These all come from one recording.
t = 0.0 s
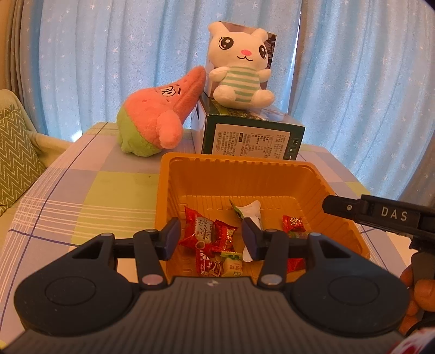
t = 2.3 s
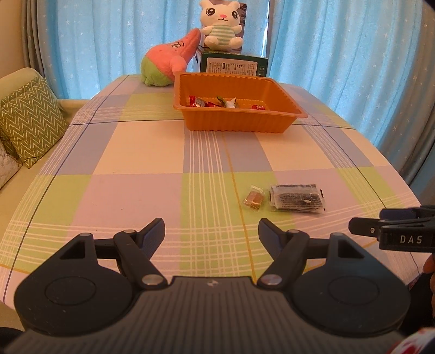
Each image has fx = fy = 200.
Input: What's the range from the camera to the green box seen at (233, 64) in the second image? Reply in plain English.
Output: It's 0.527 metres away.
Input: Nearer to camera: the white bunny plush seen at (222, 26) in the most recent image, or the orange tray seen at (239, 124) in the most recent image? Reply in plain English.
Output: That would be the orange tray.
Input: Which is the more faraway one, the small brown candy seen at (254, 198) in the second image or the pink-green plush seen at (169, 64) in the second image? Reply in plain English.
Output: My answer is the pink-green plush.
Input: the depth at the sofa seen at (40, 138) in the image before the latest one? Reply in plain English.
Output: Approximately 0.737 metres.
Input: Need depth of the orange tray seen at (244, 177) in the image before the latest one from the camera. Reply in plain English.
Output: I'd estimate 0.332 metres.
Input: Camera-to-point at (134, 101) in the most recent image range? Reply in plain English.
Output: Maybe 0.488 metres.
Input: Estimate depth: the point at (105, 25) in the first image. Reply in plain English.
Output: Close to 0.554 metres.
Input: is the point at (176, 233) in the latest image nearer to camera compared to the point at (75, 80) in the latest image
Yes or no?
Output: yes
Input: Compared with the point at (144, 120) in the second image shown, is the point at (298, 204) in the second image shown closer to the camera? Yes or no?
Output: yes
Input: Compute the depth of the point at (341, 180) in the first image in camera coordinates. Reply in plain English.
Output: 0.468 metres.
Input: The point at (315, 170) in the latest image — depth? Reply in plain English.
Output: Approximately 0.339 metres.
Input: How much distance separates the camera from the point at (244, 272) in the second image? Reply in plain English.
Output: Estimated at 0.195 metres.
